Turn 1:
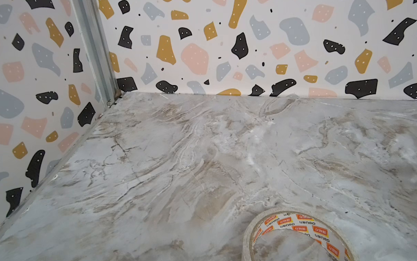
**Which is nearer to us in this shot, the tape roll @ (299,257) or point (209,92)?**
the tape roll @ (299,257)

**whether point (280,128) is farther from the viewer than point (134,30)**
no

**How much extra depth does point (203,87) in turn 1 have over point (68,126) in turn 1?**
approx. 3.9 in

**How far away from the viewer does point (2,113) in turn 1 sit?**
approx. 11.8 in

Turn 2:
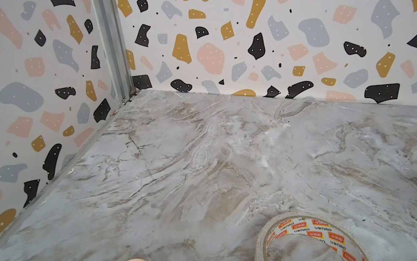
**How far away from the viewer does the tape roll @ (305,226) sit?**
approx. 8.7 in

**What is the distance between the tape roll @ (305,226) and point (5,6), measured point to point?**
approx. 16.6 in

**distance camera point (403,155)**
approx. 12.7 in

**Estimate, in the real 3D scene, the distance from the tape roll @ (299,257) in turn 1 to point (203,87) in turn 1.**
approx. 15.0 in

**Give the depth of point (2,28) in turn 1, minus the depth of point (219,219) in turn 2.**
2.4 in

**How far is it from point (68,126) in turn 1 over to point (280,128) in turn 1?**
approx. 14.9 in

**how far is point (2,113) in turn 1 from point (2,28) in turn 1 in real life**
approx. 4.1 in

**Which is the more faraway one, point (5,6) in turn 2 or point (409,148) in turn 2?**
point (409,148) in turn 2

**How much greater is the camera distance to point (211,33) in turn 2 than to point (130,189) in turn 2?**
approx. 7.5 in

